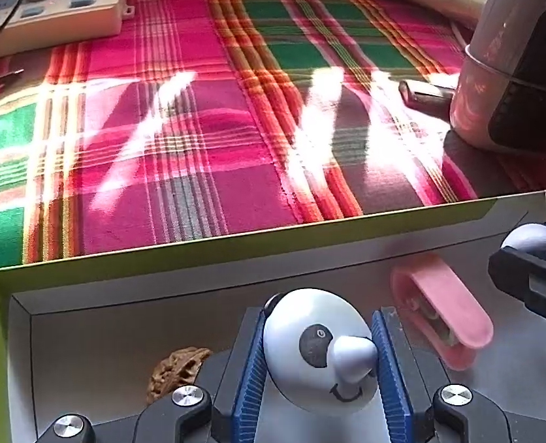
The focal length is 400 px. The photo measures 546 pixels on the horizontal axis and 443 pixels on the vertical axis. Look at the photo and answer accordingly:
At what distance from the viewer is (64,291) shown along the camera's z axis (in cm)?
13.1

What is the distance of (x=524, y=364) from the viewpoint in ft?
0.49

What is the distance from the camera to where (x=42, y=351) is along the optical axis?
13.0cm

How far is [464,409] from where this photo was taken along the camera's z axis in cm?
7.0

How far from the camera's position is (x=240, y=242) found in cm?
13.4

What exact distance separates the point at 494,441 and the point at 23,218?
0.19 meters

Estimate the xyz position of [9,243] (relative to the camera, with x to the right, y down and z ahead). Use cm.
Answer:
(-12.1, 1.0, 15.5)

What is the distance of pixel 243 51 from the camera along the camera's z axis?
0.867 ft

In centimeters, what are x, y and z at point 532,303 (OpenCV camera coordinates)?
(9.0, 3.0, 11.8)

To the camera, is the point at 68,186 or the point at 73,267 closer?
the point at 73,267

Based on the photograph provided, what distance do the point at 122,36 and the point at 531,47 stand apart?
26.8 cm

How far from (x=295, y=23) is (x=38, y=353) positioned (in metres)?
0.29

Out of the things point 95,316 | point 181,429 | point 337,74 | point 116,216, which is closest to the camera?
point 181,429

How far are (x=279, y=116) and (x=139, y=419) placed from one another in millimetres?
184

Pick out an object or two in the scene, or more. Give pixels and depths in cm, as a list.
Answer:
- pink clip (441, 308): 13.6 cm
- walnut (177, 370): 11.4 cm

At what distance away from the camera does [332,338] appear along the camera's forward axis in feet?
0.35

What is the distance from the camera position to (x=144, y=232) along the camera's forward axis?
16.9 cm

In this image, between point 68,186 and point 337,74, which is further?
point 337,74
